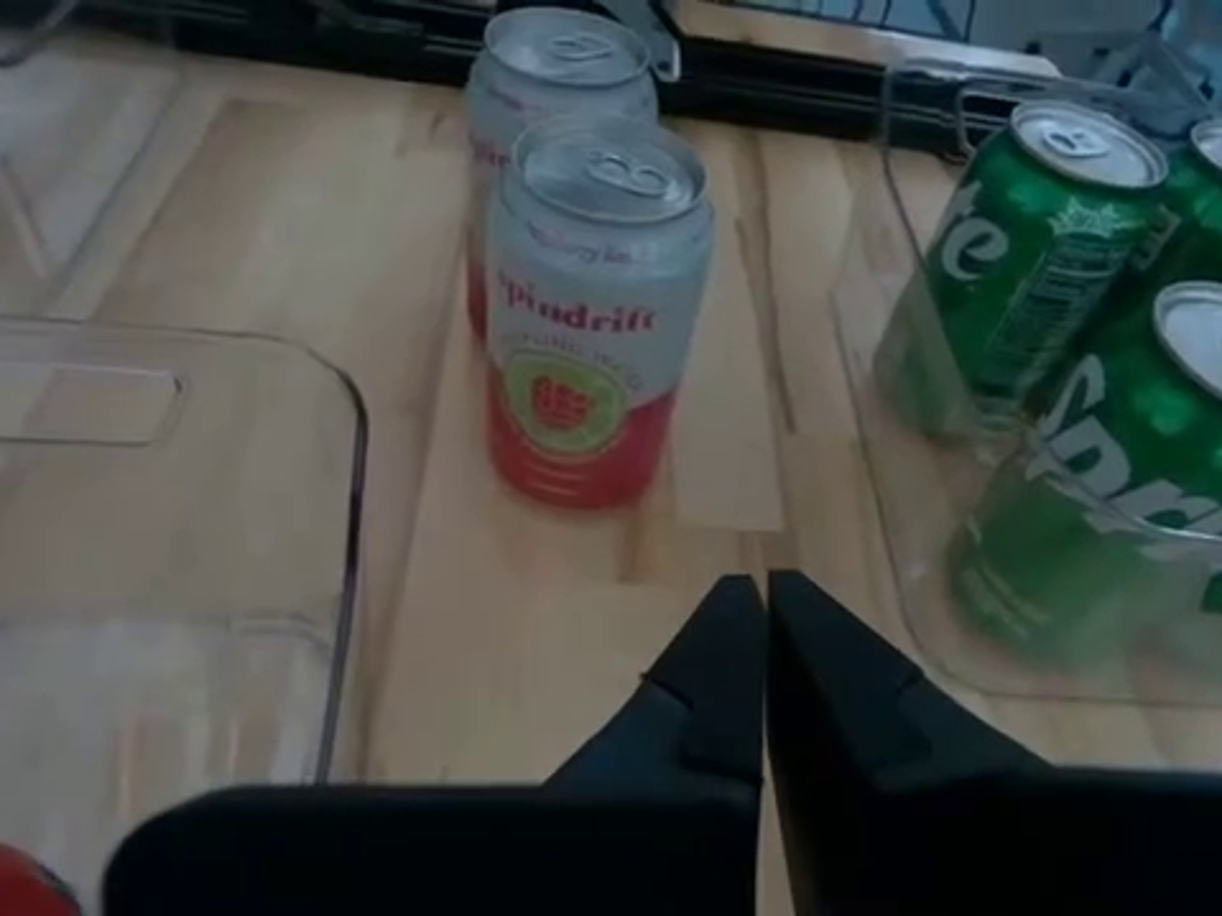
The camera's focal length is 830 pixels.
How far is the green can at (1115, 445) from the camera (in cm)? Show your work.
Physical size ≈ 5.3 cm
Edges: (1059, 388), (1200, 532)
Size in pixels = sqrt((1200 - 1059)^2 + (532 - 388)^2) = 202 px
Depth = focal length * physical size / size in pixels = 830 * 5.3 / 202 = 21.8 cm
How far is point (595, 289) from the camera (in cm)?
22.4
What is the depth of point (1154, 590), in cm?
23.9
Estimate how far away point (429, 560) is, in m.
0.278
